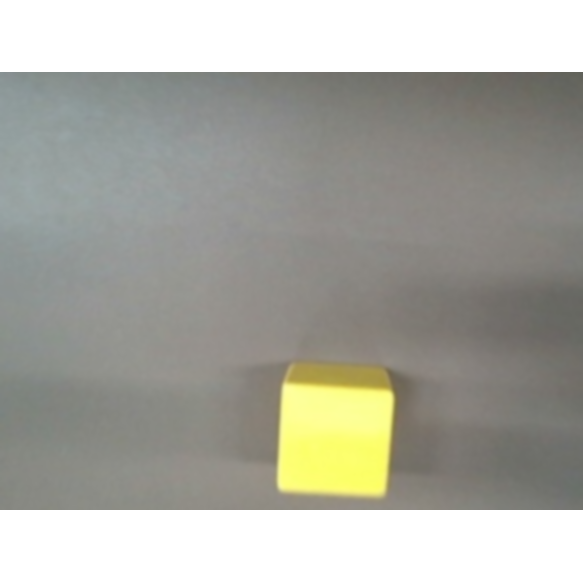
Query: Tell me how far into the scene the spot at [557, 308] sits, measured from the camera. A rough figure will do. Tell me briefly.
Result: It's about 31 cm away.
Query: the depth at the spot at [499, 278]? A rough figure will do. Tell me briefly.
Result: Close to 31 cm.
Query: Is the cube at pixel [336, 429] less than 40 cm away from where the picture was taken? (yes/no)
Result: Yes.
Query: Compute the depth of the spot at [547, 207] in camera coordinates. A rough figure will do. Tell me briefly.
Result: I'd say 30 cm.
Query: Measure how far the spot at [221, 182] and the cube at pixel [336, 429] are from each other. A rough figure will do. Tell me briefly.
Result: Around 13 cm, point to point.
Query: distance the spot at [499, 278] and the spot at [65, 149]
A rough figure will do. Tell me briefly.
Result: 22 cm or so.
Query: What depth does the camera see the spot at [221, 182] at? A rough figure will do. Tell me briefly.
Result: It's roughly 32 cm from the lens.
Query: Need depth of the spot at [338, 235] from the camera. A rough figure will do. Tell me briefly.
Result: Somewhere near 32 cm.
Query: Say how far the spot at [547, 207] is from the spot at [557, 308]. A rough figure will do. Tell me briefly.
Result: Roughly 5 cm in a straight line.
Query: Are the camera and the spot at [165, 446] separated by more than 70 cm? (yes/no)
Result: No.
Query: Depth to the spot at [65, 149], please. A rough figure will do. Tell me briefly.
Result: Its depth is about 32 cm.
